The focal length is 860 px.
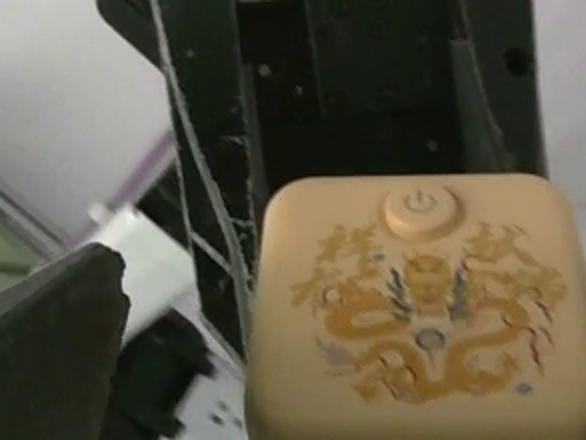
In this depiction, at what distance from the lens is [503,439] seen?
0.12 meters

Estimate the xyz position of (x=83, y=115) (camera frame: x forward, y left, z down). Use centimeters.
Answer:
(82.2, 19.4, -9.9)

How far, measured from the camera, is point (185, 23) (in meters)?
0.22

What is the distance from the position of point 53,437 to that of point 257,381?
0.03m

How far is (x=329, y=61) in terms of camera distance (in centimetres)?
23.7

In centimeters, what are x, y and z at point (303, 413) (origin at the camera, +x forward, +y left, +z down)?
(12.4, -0.2, 2.7)

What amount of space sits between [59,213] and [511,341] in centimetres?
80.0

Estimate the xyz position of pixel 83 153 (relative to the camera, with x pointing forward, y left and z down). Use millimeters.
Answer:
(843, 198, -65)

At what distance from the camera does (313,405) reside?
0.406 ft

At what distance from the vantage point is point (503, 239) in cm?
14.2

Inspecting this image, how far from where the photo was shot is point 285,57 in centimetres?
24.4

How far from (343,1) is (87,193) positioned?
669 mm

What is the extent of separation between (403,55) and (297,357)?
0.13m

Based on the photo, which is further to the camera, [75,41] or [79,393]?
[75,41]

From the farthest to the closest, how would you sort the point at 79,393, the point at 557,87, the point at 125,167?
the point at 125,167
the point at 557,87
the point at 79,393

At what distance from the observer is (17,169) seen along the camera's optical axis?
2.837ft

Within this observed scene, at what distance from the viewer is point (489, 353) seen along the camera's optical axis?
0.13 meters

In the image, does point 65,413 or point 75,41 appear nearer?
point 65,413

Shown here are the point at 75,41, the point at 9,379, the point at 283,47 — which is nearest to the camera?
the point at 9,379

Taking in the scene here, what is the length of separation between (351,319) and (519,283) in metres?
0.03

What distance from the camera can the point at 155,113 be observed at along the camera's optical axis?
810 millimetres

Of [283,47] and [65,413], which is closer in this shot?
[65,413]

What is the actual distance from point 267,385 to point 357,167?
124 millimetres
